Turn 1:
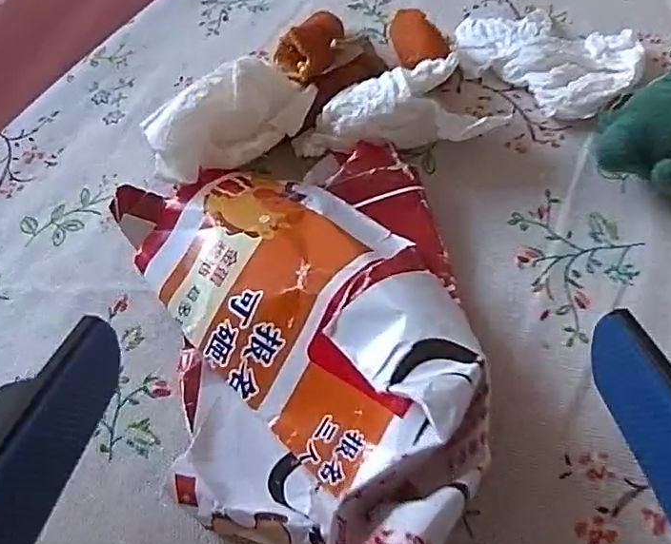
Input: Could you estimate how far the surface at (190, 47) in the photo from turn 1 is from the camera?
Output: Roughly 25.9 centimeters.
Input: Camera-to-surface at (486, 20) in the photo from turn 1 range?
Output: Roughly 24.4 centimeters.
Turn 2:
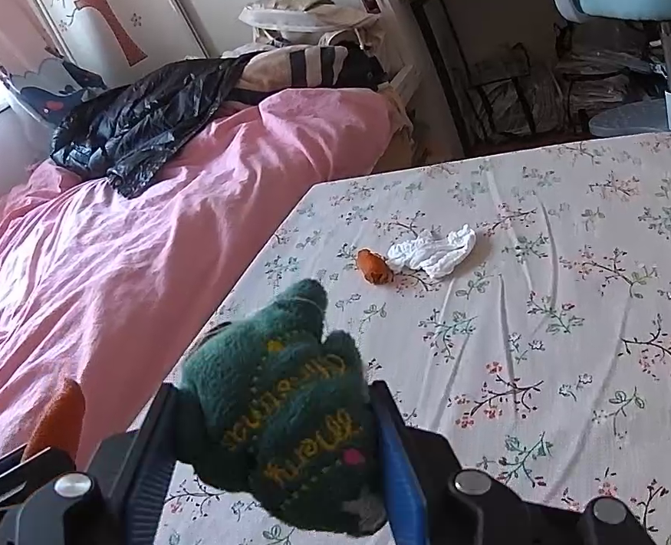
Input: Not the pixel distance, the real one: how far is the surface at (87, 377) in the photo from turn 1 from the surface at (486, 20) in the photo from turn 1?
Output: Roughly 22.7 centimeters.
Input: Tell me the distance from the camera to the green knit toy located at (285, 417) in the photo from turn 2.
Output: Roughly 10.0 centimeters.
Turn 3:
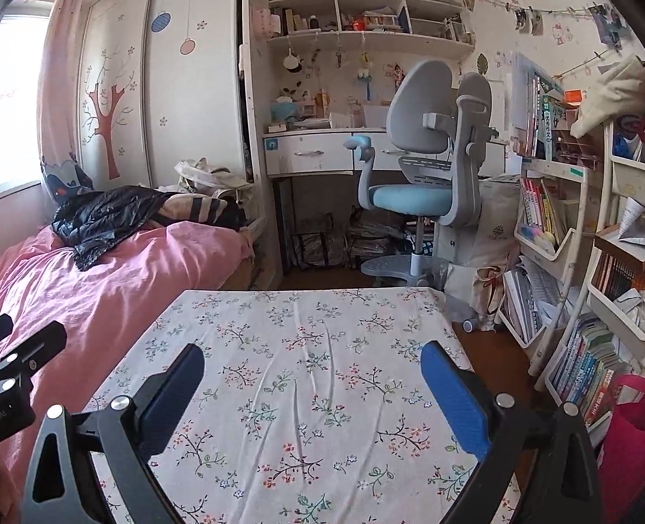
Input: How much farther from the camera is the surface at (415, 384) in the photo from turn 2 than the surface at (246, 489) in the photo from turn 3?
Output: 14.0 centimeters.
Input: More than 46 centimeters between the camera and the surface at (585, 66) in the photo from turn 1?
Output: No.
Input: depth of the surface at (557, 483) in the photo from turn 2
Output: Roughly 20.8 centimeters.
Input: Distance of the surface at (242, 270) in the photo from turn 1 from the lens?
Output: Roughly 16.0 centimeters.
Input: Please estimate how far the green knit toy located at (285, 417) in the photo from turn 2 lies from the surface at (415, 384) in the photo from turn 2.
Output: Roughly 22.2 centimeters.
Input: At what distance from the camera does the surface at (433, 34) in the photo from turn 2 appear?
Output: Roughly 136.5 centimeters.
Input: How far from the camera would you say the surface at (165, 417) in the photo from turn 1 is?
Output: Roughly 15.7 centimeters.
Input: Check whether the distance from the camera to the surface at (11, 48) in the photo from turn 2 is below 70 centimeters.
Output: No.
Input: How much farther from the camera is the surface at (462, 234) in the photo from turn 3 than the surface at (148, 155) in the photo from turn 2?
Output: 21.2 centimeters.
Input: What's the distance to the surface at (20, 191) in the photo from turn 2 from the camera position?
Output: Roughly 121.7 centimeters.
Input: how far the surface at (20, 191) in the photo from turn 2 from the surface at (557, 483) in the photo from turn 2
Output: Roughly 153.0 centimeters.
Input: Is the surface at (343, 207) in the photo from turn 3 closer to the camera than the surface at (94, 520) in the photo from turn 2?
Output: No.
